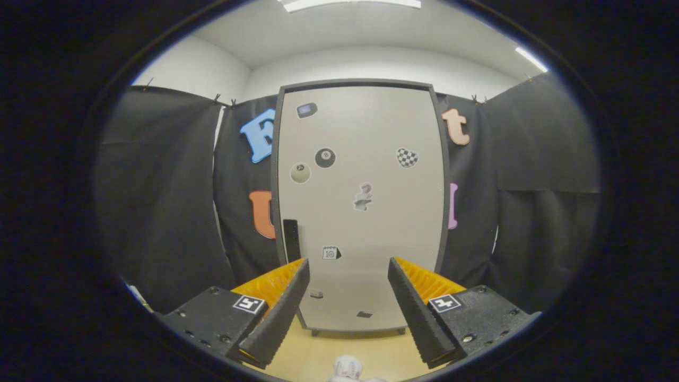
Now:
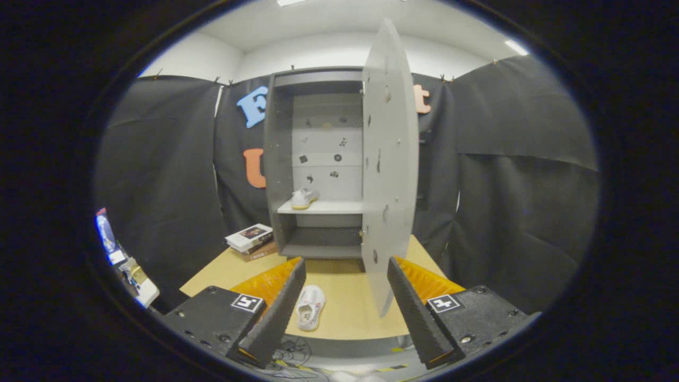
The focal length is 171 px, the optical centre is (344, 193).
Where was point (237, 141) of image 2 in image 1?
[242, 179]
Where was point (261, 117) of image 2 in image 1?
[269, 150]
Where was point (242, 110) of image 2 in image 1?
[247, 139]
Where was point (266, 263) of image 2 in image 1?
hidden
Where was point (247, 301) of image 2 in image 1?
on the gripper
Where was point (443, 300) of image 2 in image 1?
on the gripper
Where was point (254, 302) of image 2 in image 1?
on the gripper
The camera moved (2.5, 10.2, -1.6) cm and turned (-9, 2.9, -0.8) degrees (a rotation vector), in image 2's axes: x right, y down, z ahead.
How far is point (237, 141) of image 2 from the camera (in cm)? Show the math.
In image 1: (242, 179)
Lens distortion: too large to triangulate
Depth ≈ 75.2 cm
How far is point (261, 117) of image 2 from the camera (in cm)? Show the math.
In image 1: (269, 150)
Lens distortion: too large to triangulate
Depth ≈ 75.8 cm
